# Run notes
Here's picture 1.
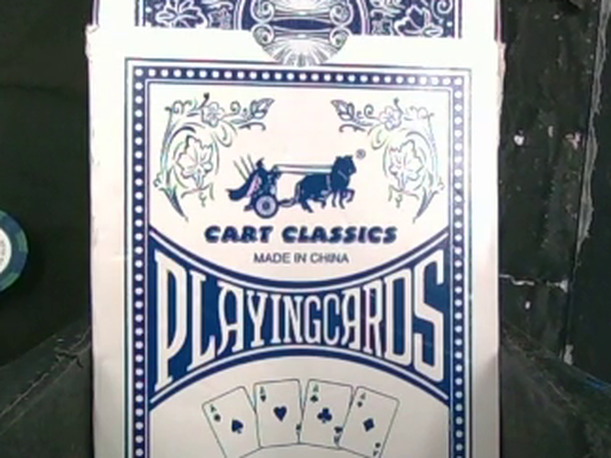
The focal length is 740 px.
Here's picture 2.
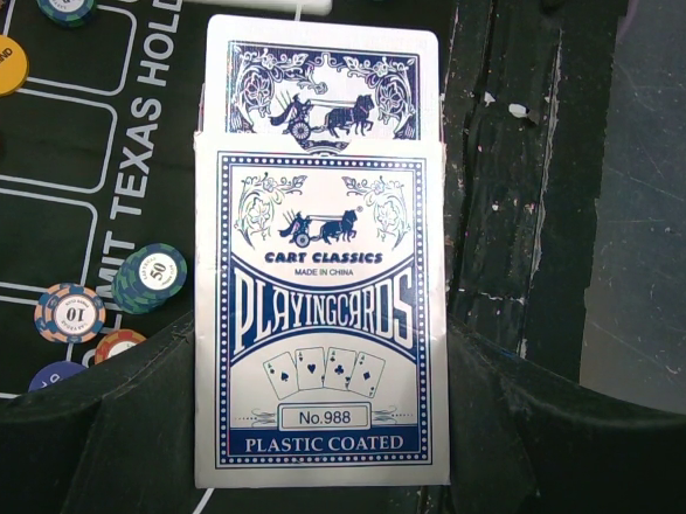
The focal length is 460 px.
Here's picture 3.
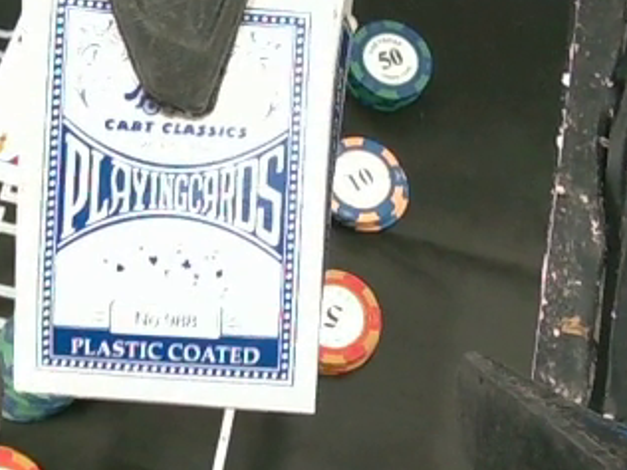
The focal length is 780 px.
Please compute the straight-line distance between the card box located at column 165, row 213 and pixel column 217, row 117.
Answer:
2.2 cm.
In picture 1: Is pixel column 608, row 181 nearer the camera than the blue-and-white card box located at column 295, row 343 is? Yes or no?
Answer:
No.
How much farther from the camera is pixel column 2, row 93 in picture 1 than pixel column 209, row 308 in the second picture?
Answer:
25.2 cm.
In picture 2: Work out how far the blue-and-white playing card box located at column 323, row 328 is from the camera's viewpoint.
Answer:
11.3 cm.
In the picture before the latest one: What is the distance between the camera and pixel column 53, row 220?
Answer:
33.5 cm.
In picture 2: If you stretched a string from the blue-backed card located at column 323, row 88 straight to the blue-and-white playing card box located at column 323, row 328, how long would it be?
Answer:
6.2 cm.
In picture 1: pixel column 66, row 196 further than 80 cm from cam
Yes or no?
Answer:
No.
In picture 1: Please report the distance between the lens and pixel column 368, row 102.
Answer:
11.3 cm.
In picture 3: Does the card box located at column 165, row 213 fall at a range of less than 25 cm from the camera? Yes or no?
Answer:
Yes.
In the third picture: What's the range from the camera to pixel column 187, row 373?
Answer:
15.8 cm.
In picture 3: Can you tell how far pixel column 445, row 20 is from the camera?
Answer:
40.0 cm.
